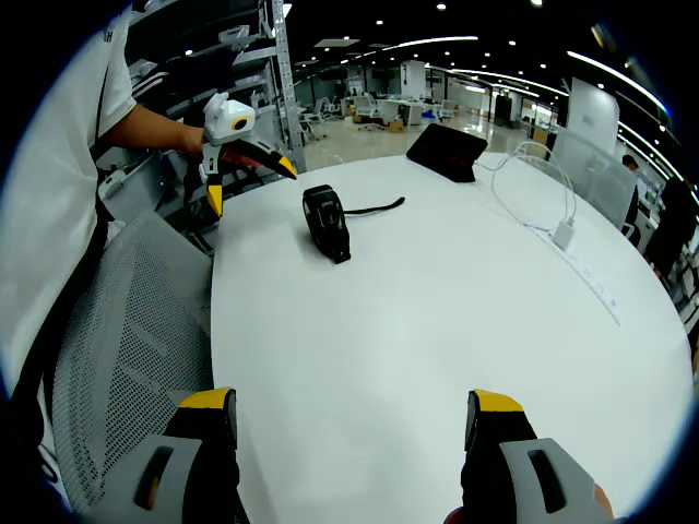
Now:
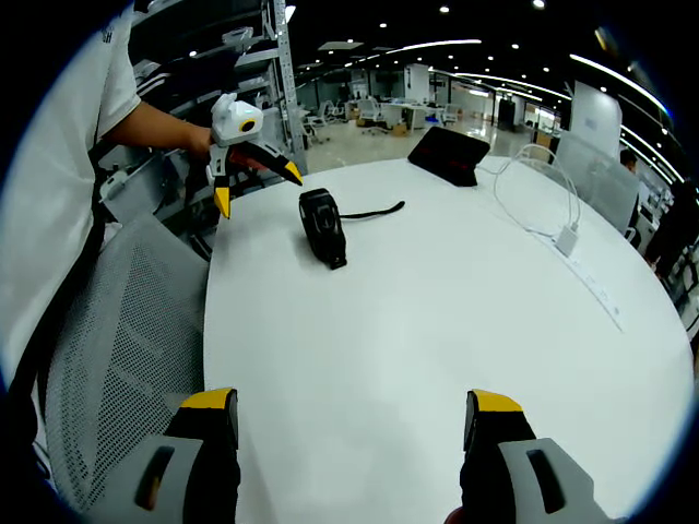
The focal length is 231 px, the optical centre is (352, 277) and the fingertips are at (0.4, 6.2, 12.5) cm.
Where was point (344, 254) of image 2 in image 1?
[348, 248]
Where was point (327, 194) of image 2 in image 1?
[330, 191]
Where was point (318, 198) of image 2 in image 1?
[322, 194]
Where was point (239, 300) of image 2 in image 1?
[245, 296]
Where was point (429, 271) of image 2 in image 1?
[430, 265]
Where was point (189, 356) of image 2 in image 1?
[195, 353]
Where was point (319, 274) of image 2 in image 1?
[323, 269]
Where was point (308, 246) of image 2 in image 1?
[312, 241]
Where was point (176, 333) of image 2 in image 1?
[182, 330]
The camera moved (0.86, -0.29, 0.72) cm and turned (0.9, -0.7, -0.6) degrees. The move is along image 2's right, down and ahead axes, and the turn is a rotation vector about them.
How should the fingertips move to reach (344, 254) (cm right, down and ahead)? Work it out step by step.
Same point in image 1: (348, 248)
Lens distortion: small
With the camera's turn undone = (348, 248) rotated by (-0.9, 0.7, 0.6) degrees = (351, 252)
Disparity in x = 351 - 344 = 7 px, too small to triangulate
Depth ≈ 30.8 cm
Right of the camera = (x - centre x) × depth / focal length = (344 - 352) × 30.8 / 231 = -1.1 cm
Down from the camera = (y - centre y) × depth / focal length = (254 - 277) × 30.8 / 231 = -3.1 cm
From the fingertips = (right, down, depth) - fingertips = (-1.1, -3.1, 30.8) - (0.4, 6.2, 12.5) = (-1.5, -9.3, 18.3) cm
Between the fingers? no
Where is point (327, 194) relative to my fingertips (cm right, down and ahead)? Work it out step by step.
Same point in image 1: (330, 191)
Lens distortion: small
With the camera's turn undone = (330, 191) rotated by (-0.9, 0.7, 0.6) degrees = (334, 195)
Disparity in x = 334 - 327 = 7 px, too small to triangulate
Depth ≈ 28.7 cm
Right of the camera ≈ -3.3 cm
Down from the camera ≈ -10.9 cm
From the fingertips = (right, down, depth) - fingertips = (-3.3, -10.9, 28.7) - (0.4, 6.2, 12.5) = (-3.7, -17.1, 16.2) cm
Between the fingers? no
